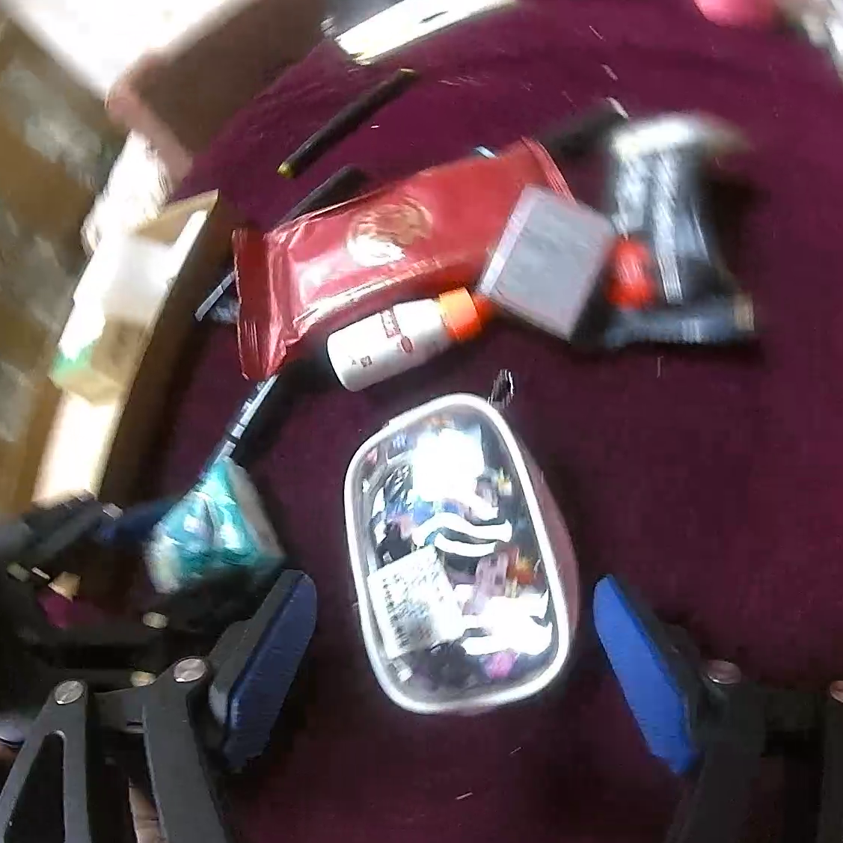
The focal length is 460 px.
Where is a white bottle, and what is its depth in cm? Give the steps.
Pixel: (367, 351)
Opposite edges: (332, 366), (476, 305)
Size in pixels = sqrt((476 - 332)**2 + (366 - 305)**2) = 156 px
Real size ~ 6.5 cm
Distance = focal length * real size / size in pixels = 460 * 6.5 / 156 = 19.2 cm
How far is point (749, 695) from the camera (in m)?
0.063
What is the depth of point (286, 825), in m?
0.154
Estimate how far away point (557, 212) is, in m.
0.146
